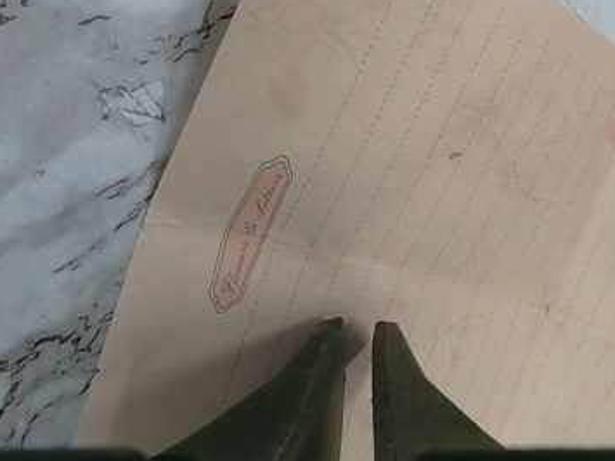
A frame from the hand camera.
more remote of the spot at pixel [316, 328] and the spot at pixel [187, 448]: The spot at pixel [316, 328]
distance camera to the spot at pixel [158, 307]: 137mm
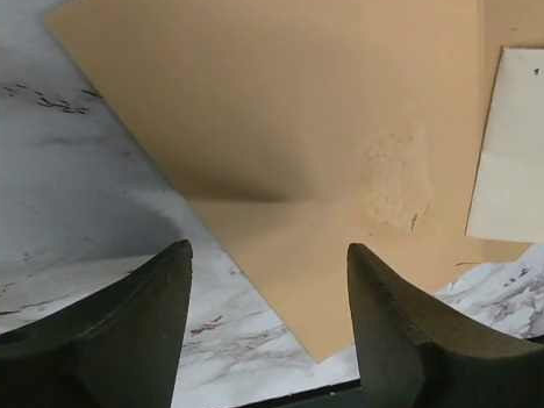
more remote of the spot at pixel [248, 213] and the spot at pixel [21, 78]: The spot at pixel [248, 213]
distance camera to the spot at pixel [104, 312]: 90mm
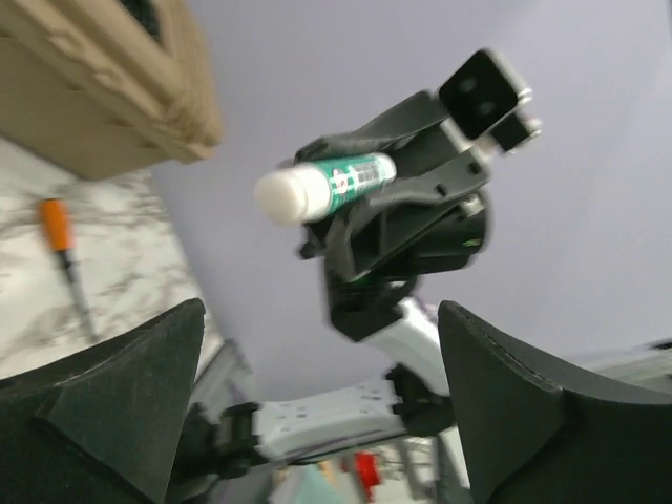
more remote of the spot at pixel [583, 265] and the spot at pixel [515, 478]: The spot at pixel [583, 265]
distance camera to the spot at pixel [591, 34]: 676mm
